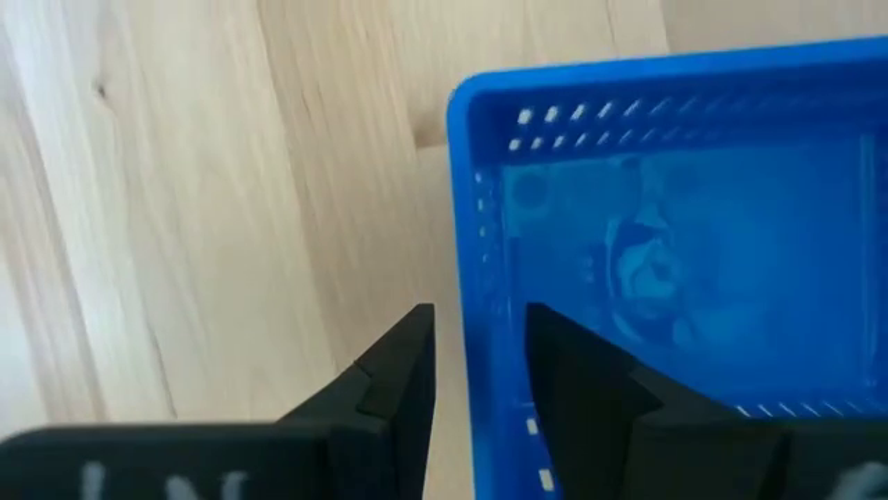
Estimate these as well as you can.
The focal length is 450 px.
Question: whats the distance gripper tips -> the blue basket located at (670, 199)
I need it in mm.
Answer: 95 millimeters

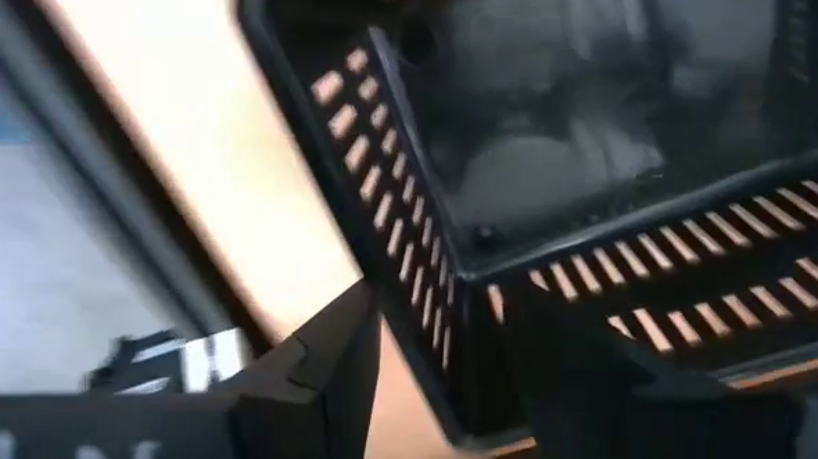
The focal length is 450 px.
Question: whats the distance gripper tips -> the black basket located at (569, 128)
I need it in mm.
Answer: 63 millimeters

